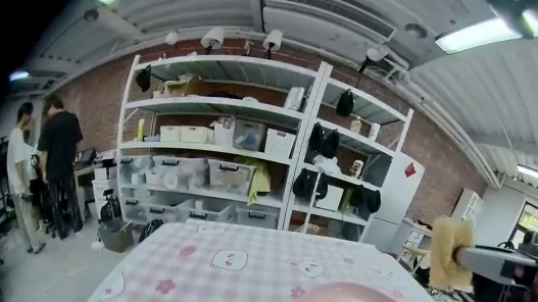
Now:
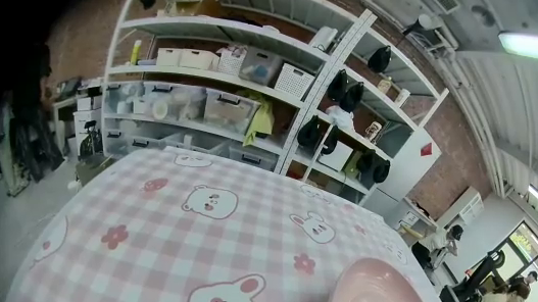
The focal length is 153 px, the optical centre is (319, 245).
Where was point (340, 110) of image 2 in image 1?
[324, 158]
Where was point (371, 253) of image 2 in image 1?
[358, 278]
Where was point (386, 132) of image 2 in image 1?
[370, 165]
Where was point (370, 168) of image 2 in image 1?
[362, 202]
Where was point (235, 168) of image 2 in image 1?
[243, 232]
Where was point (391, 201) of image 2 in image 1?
[391, 226]
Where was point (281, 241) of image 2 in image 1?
[280, 280]
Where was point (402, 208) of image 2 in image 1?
[405, 229]
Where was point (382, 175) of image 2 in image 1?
[375, 205]
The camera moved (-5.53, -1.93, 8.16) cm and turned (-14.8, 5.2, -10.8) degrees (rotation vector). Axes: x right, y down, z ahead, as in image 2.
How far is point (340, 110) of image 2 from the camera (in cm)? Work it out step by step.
In image 1: (324, 158)
Lens distortion: too large to triangulate
Depth ≈ 101.6 cm
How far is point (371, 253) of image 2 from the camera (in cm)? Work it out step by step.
In image 1: (358, 278)
Lens distortion: small
Without the rotation = (358, 278) rotated by (14.8, -5.2, 10.8) degrees = (340, 243)
Parallax in x = 340 - 371 = -31 px
Pixels from centre = 340 - 319 = 21 px
Depth = (focal length · move right - pixels from centre · move ahead) / parallax = (153 · (-5.53) - 21 · 8.16) / (-31) = (-846.09 - 171.36) / (-31) = -1017.45 / (-31) = 32.8 cm
